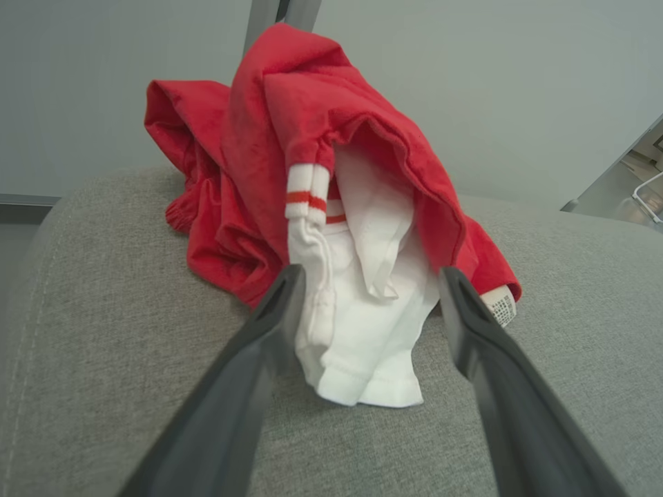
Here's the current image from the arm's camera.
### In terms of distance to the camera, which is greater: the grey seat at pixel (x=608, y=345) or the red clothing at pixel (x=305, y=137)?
the grey seat

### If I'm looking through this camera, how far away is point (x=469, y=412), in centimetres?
around 17.7cm

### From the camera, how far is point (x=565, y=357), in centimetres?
around 23.3cm

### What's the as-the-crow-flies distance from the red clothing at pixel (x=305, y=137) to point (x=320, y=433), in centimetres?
around 12.7cm

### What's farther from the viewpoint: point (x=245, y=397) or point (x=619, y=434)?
point (x=619, y=434)

